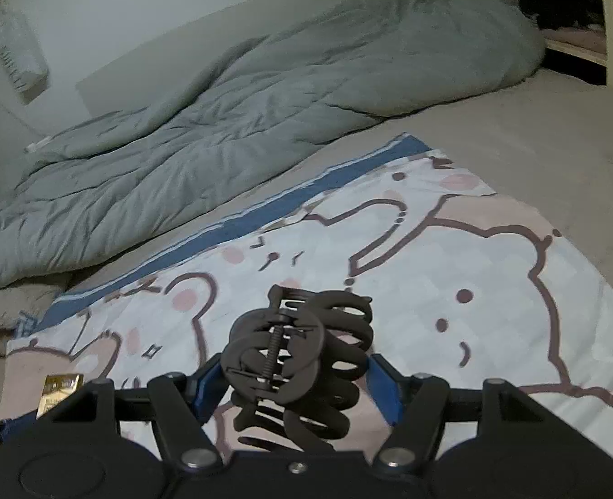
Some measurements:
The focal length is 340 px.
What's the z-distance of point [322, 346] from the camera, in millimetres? 122 millimetres.
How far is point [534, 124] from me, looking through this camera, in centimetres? 57.0 centimetres.
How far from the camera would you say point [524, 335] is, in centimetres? 28.5 centimetres.
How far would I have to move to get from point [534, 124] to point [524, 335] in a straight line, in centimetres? 52.9 centimetres.
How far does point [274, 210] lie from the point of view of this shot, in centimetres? 59.4 centimetres.
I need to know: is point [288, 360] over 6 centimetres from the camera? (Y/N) Y.
